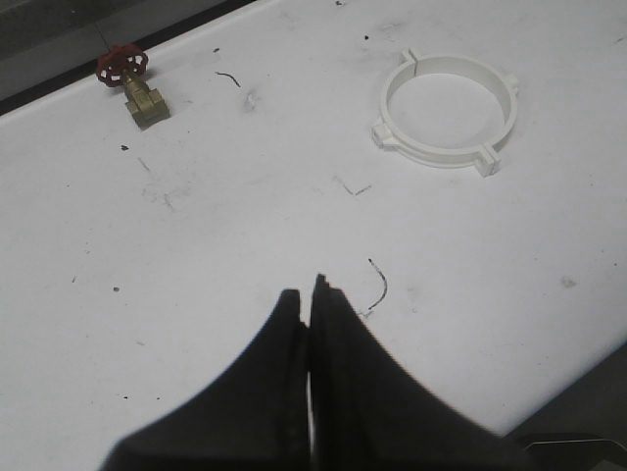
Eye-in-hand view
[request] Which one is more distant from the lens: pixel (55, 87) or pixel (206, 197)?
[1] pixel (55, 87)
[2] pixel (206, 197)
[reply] 1
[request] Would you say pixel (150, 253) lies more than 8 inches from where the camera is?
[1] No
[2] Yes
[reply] 2
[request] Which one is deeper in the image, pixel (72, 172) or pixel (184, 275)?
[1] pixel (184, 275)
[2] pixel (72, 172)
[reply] 2
